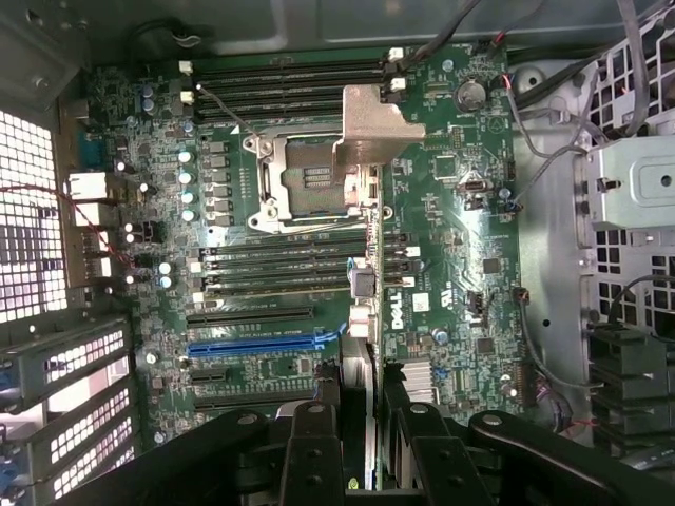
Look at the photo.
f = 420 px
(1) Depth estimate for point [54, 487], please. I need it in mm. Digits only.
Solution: 206
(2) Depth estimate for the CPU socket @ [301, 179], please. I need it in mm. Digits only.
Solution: 294
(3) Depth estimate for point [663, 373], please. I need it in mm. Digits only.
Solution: 231
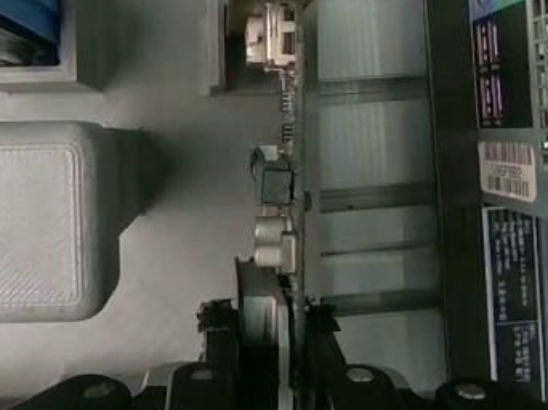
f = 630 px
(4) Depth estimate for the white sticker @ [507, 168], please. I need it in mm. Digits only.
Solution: 204
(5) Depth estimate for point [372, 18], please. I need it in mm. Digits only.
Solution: 231
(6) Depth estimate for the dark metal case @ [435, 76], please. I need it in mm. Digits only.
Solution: 218
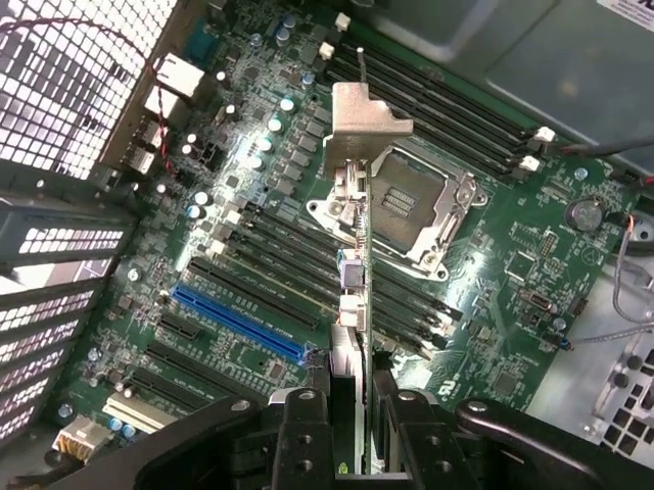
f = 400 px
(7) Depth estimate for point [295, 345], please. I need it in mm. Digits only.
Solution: 257
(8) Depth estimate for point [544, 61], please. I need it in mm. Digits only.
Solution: 210
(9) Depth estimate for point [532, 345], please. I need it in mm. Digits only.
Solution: 268
